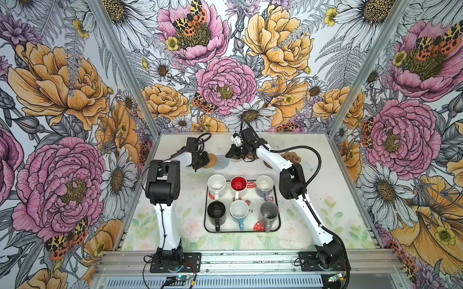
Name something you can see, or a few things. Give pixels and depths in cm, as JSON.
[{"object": "red inside white mug", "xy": [238, 184], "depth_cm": 96.5}, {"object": "lavender mug", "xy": [264, 185], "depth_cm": 96.6}, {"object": "aluminium front rail", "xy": [108, 263], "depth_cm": 76.7}, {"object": "blue handled white mug", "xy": [239, 209], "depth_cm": 85.9}, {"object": "black mug", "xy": [216, 211], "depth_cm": 87.5}, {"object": "grey mug", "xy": [269, 211], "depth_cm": 86.0}]
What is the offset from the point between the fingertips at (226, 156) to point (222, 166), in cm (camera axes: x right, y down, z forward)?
-2.2, 5.9, 1.2
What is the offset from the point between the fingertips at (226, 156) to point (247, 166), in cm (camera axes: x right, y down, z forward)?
12.3, 6.3, 1.6
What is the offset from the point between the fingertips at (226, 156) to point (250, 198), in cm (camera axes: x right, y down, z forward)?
13.1, 21.3, -12.3
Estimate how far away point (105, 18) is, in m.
0.76
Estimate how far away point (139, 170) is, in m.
1.07
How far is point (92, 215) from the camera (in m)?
0.72
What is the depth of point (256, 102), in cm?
111.6
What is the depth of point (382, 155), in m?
0.85
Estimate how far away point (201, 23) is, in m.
0.81
